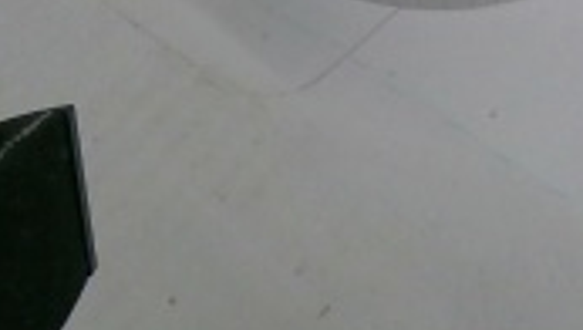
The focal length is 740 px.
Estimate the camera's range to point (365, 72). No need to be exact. 255 mm
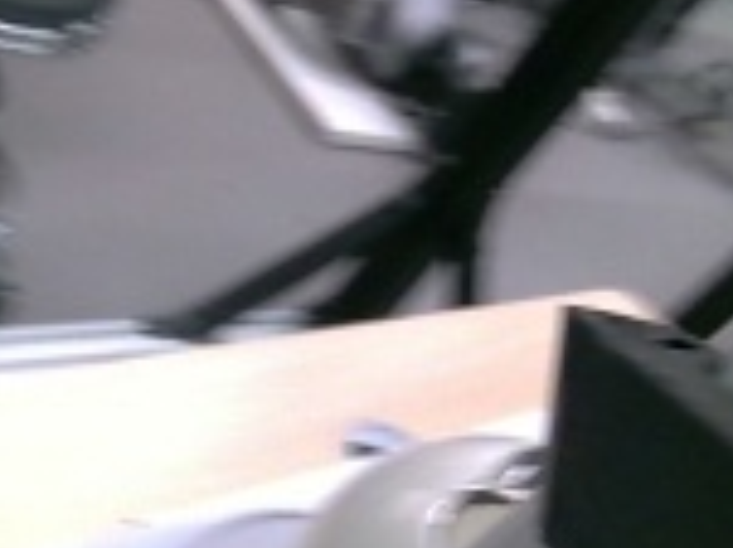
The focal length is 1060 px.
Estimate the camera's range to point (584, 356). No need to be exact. 103 mm
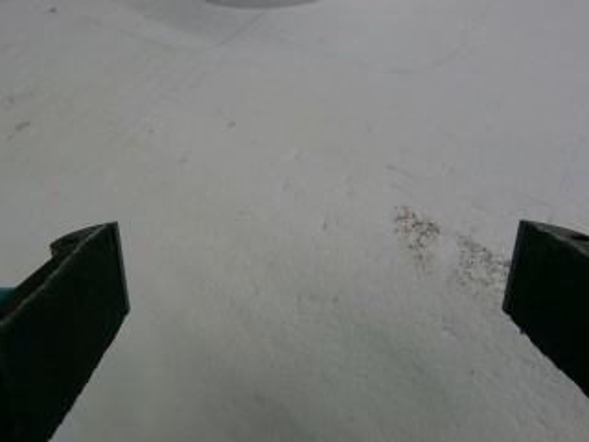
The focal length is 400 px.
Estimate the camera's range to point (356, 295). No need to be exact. 147 mm
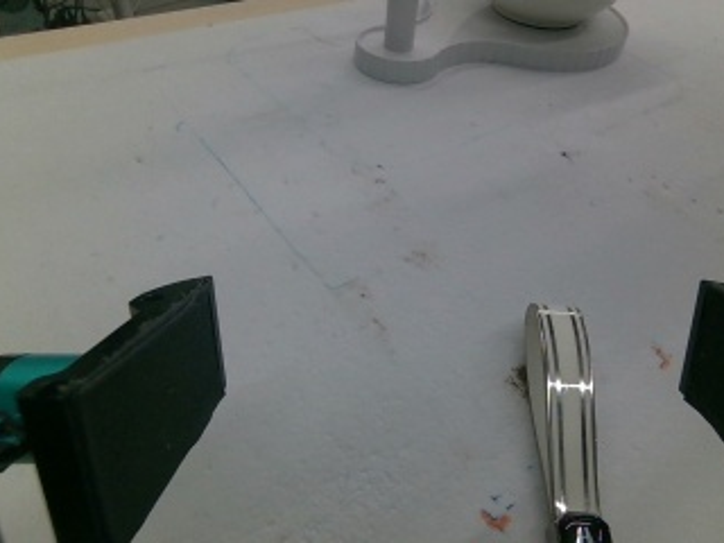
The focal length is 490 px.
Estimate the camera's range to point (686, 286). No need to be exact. 214 mm
